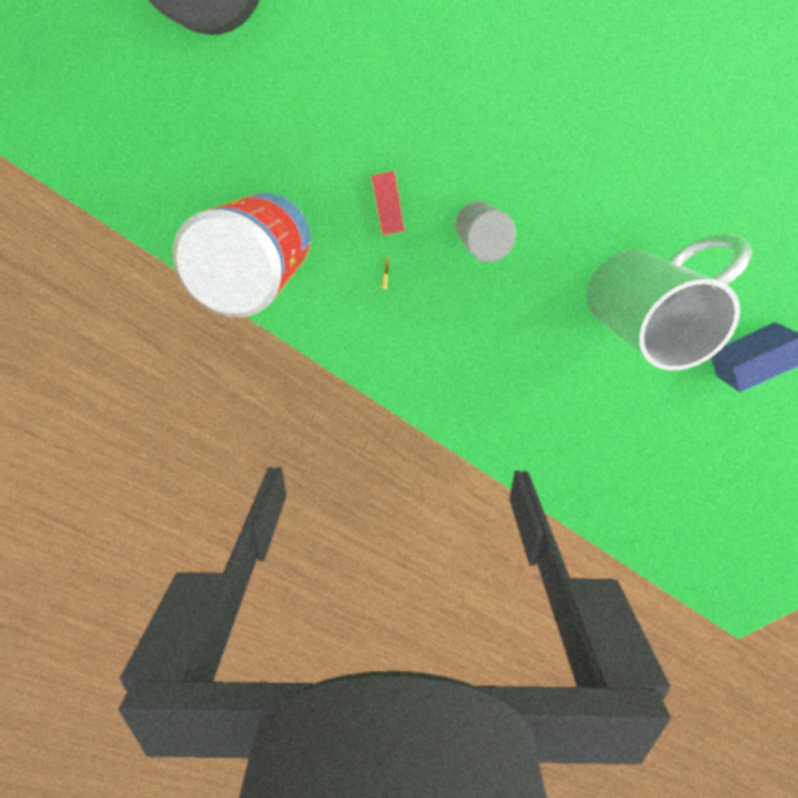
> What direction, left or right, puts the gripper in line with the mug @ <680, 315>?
Right
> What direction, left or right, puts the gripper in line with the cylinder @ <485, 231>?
Right
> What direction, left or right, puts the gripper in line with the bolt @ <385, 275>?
Left
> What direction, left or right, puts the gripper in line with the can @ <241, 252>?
Left
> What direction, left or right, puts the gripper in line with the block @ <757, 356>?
Right
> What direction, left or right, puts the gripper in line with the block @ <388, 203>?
Left
